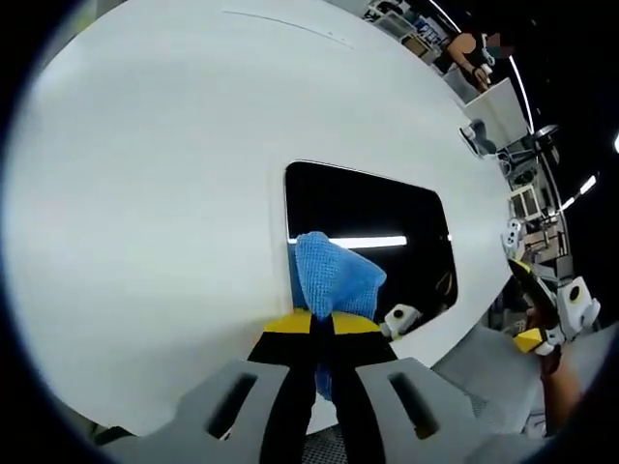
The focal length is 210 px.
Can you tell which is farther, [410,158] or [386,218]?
[410,158]

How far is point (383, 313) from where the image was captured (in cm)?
16.4

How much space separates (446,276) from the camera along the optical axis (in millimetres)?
224

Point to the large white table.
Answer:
[145,192]

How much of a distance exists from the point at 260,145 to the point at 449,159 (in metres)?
0.384

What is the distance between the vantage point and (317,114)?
0.198 metres

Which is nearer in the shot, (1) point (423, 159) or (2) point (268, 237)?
(2) point (268, 237)

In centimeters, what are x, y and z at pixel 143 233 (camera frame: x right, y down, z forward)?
(-11.8, 0.4, 10.1)

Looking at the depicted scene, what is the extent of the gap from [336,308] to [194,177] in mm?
132

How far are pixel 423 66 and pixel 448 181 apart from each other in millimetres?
909

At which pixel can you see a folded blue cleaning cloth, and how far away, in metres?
(332,275), 0.119 metres

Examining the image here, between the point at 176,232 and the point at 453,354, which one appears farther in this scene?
the point at 453,354

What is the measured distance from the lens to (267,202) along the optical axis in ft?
0.484

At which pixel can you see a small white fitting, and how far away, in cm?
(398, 317), 17.1 cm

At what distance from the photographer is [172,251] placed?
10.9 centimetres

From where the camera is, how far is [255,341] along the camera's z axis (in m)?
0.118

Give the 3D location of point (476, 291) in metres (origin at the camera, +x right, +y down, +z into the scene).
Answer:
(0.285, 0.115, 0.274)

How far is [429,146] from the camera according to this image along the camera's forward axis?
0.312 meters

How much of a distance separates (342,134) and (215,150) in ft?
0.435

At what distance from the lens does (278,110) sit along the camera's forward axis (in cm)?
17.6

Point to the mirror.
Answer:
(372, 227)
